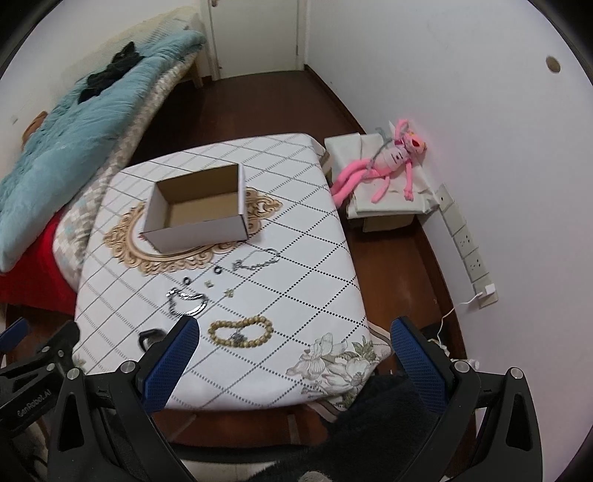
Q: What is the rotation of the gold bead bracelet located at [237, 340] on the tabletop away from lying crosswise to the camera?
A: Around 11°
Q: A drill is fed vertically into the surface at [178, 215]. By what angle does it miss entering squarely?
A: Around 1°
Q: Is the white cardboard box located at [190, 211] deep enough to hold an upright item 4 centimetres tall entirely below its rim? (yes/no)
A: Yes
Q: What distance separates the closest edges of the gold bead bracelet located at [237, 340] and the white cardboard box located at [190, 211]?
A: Around 13 centimetres
